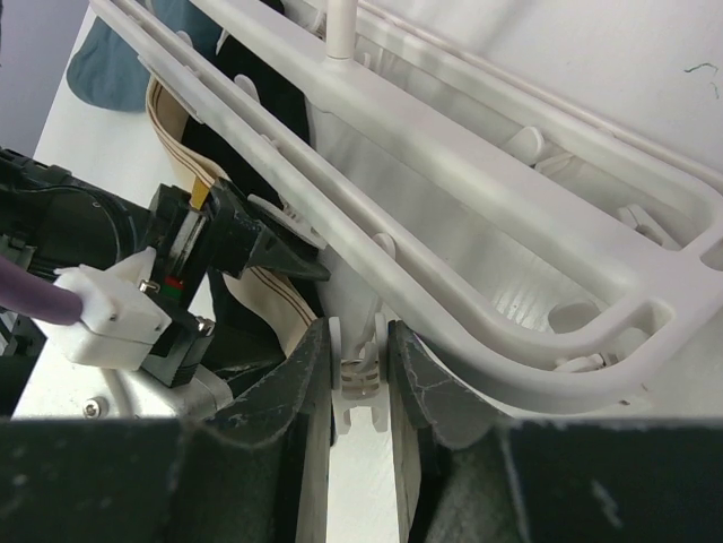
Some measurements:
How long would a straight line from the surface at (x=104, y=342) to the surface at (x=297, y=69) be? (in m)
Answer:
0.142 metres
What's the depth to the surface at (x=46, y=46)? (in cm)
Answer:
59.2 centimetres
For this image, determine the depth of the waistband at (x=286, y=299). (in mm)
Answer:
275 millimetres
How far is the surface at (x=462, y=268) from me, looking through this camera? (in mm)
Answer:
241 millimetres
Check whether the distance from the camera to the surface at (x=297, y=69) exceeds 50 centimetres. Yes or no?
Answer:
no
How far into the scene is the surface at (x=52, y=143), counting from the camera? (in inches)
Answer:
21.3 inches
